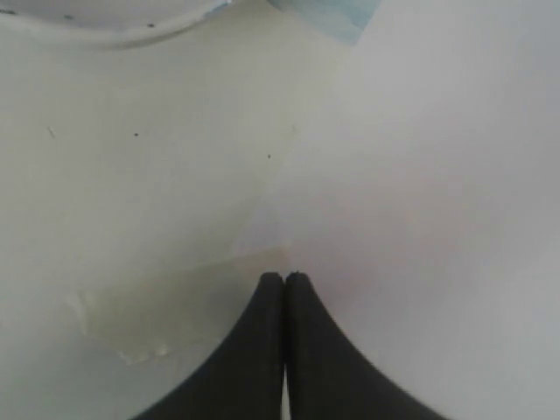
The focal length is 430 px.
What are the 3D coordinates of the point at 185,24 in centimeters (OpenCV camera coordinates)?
(-2.6, -4.6, 11.9)

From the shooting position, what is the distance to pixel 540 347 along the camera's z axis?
15.1cm

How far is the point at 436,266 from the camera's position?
0.457 ft

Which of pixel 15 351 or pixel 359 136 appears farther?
pixel 359 136

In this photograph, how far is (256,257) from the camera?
0.12 meters

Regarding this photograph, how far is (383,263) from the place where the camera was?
0.433 feet

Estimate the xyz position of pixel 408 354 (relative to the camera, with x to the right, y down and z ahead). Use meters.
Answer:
(0.039, 0.049, 0.130)

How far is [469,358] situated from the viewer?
0.14 meters

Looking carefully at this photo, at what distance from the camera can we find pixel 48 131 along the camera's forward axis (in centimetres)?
10.2

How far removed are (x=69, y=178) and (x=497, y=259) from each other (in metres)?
0.14

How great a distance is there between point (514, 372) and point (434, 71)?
0.11 metres

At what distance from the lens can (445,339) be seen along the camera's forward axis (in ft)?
0.45

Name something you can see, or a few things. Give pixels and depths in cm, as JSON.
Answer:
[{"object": "plain white paper", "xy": [437, 220], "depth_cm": 14.3}]

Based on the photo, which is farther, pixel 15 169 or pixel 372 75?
pixel 372 75

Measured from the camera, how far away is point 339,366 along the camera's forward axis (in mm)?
74

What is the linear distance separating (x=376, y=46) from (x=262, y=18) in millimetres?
41

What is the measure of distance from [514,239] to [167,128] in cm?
12.5

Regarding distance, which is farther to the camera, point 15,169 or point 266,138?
point 266,138
